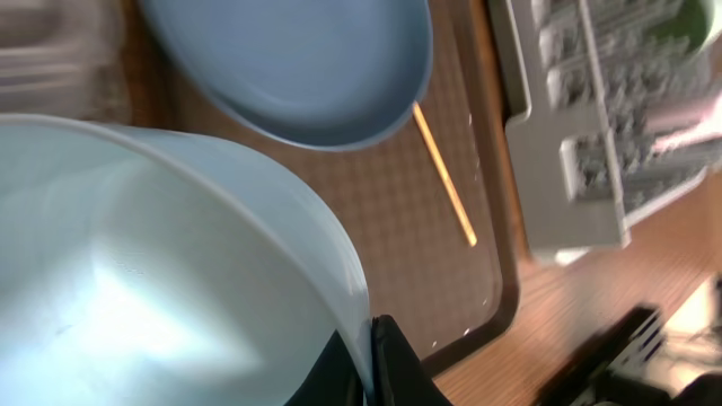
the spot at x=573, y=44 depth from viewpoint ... 13 inches.
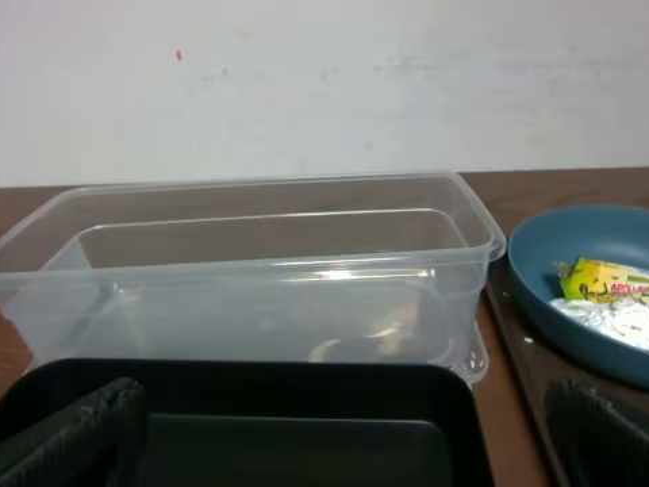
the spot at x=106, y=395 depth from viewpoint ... 3 inches.
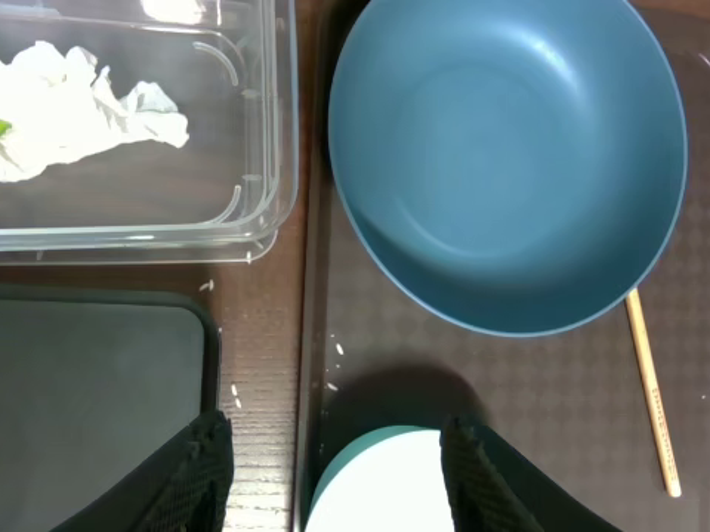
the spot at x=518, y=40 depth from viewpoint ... 12 inches.
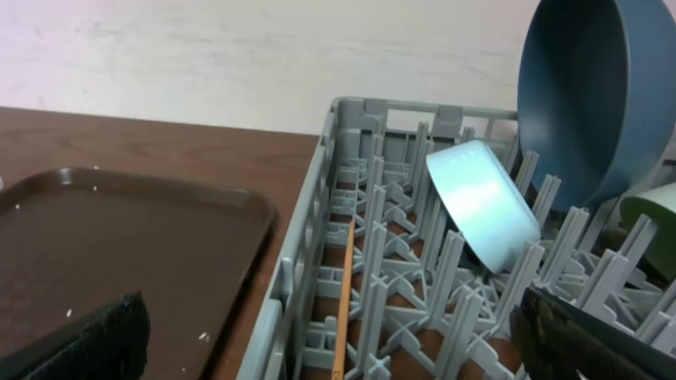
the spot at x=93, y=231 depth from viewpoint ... 15 inches.
